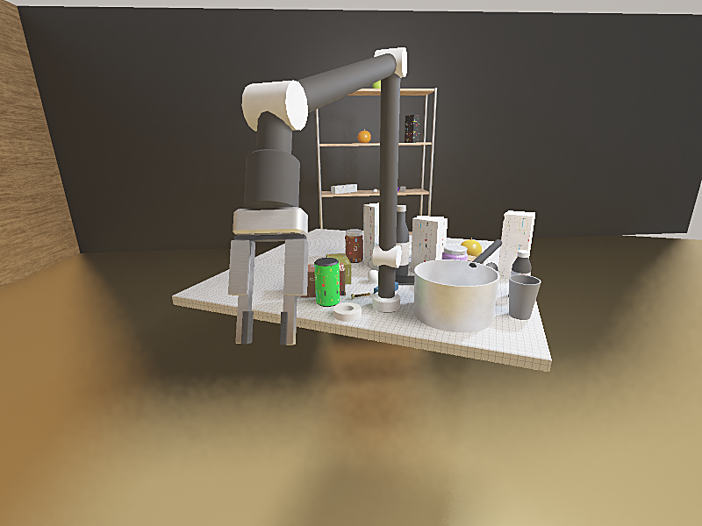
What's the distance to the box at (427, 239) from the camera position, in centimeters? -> 114.5
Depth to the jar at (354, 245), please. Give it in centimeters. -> 130.3
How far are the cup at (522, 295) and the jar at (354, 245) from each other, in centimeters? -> 61.6
